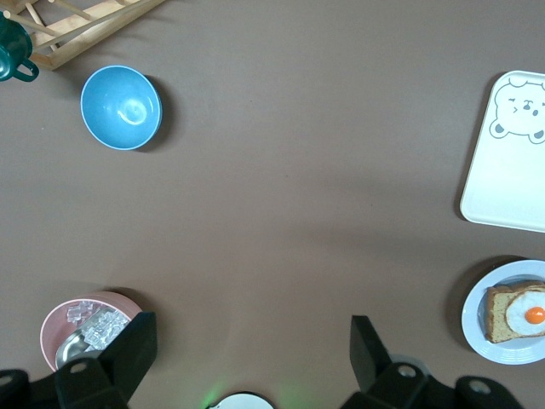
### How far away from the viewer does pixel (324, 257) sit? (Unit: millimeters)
644

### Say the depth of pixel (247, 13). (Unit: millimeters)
552

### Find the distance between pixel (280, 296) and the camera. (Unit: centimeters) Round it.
67

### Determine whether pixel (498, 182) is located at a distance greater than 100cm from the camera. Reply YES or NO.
NO

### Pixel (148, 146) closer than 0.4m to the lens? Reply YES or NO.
NO

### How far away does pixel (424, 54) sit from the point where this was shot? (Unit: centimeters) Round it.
56

